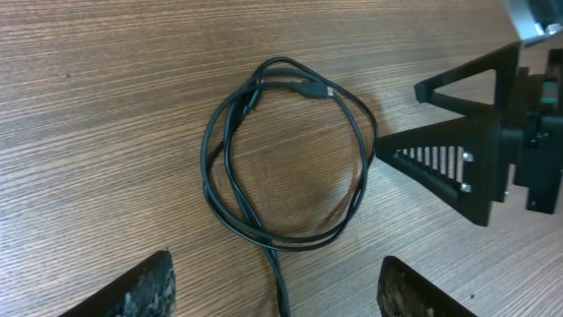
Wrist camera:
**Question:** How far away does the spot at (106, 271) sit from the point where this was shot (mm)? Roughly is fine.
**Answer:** 196

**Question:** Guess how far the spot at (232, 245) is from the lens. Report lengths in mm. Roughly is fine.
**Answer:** 231

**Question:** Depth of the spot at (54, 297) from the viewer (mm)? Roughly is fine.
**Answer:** 183

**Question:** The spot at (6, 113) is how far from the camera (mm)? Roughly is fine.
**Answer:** 181

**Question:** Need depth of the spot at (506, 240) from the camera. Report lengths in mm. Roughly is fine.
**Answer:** 374

